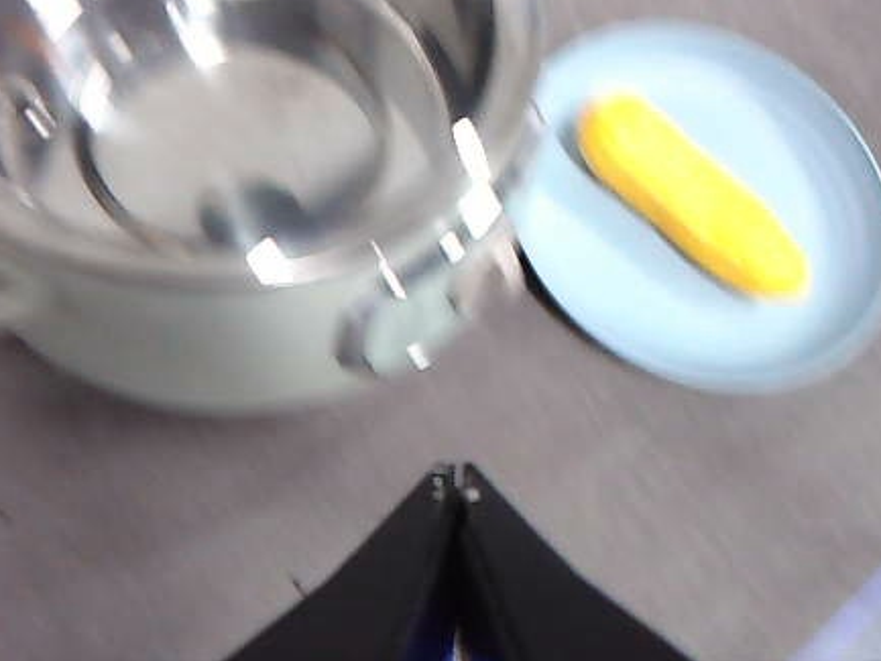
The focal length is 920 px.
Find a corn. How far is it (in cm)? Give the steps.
Location: (692, 194)
Endpoints: (583, 105), (801, 295)
Span in the image = √((801 − 583)² + (295 − 105)²) = 289 px
Real span ≈ 14.4 cm
Distance from the camera = focal length × real span / span in the image = 920 × 14.4 / 289 = 45.8 cm
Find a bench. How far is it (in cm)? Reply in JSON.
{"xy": [33, 531], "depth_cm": 38.1}
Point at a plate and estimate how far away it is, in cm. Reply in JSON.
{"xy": [806, 328], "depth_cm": 45.6}
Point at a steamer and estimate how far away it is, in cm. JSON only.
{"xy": [175, 308], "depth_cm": 29.7}
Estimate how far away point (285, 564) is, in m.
0.388
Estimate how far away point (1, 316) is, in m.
0.299
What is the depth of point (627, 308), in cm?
44.9
